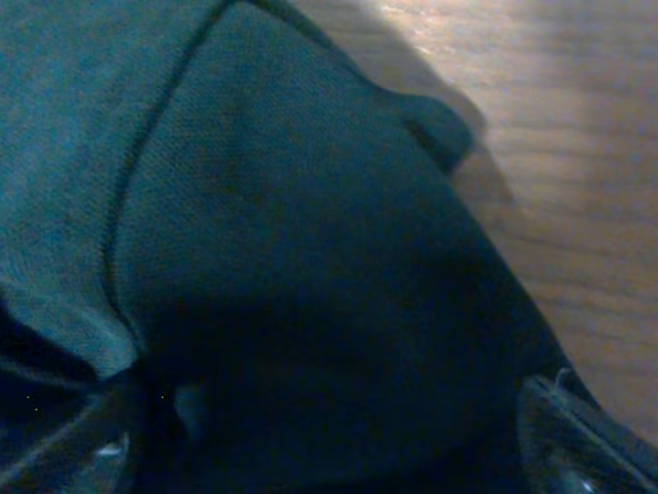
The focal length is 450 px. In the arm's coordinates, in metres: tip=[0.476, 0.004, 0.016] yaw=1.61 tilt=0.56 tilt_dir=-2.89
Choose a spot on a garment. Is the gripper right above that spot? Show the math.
Garment: at (170, 179)
Spot straight below the gripper: (332, 408)
Error right in the image ≈ -0.026 m
Error up in the image ≈ 0.044 m
Image right, in the arm's axes = (cos(yaw), sin(yaw)) = (cos(1.61), sin(1.61)) = (-0.039, 0.999)
Image up, in the arm's axes = (-sin(yaw), cos(yaw)) = (-0.999, -0.039)
Move = error right × image right + error up × image up = -0.026 × (-0.039, 0.999) + 0.044 × (-0.999, -0.039) = (-0.043, -0.028) m
Goal = tip + move = (0.476, 0.004) + (-0.043, -0.028) = (0.433, -0.024) m
Distance to move = √((-0.043)² + (-0.028)²) = 0.051 m
Lined up (within 0.02 m)? 0.051 ≥ 0.02, so no
